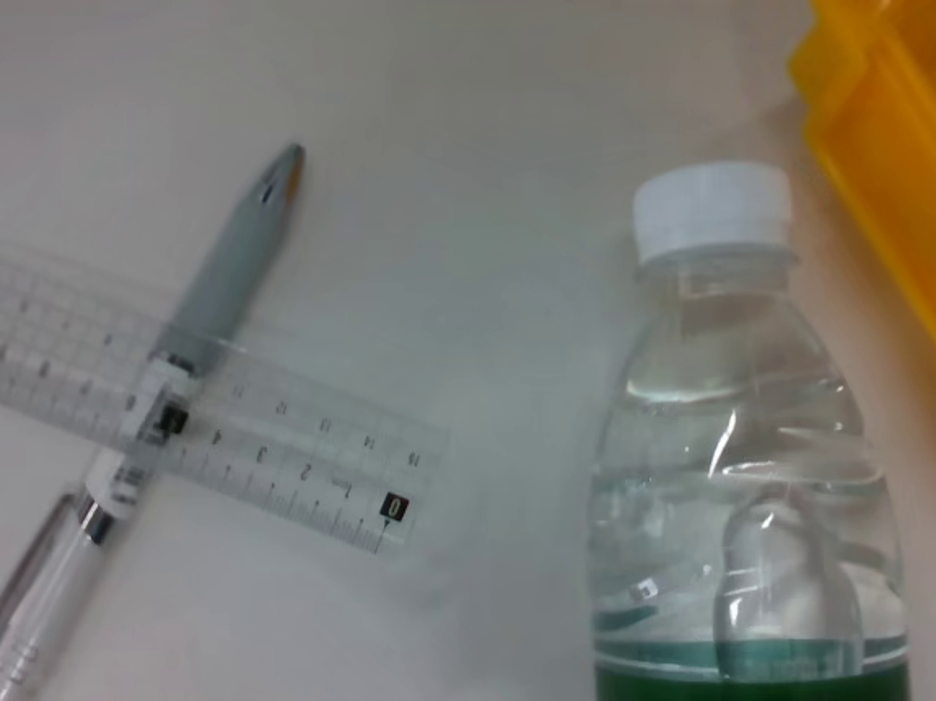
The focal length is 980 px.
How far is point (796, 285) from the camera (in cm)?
23.4
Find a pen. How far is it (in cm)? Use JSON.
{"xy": [212, 301], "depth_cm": 21.5}
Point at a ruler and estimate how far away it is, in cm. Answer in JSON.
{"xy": [244, 431], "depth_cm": 21.3}
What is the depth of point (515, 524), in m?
0.221
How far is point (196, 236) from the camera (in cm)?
22.3
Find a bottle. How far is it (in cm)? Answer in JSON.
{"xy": [741, 537], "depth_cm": 18.1}
